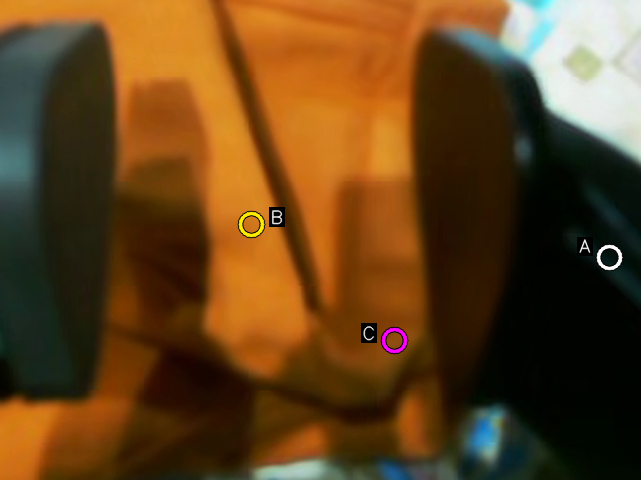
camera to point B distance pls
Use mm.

166 mm

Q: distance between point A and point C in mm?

101 mm

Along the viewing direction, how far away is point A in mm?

82 mm

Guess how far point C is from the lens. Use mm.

181 mm

